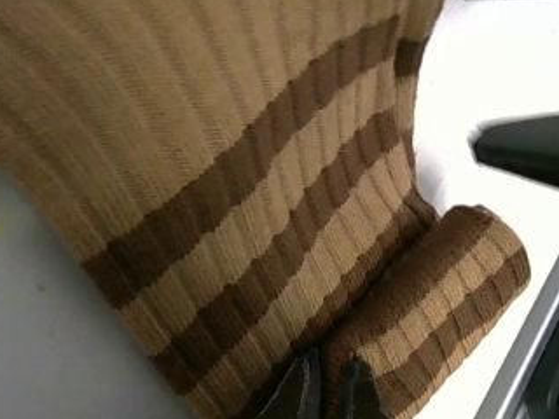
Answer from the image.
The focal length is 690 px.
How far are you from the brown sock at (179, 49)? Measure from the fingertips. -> 77 millimetres
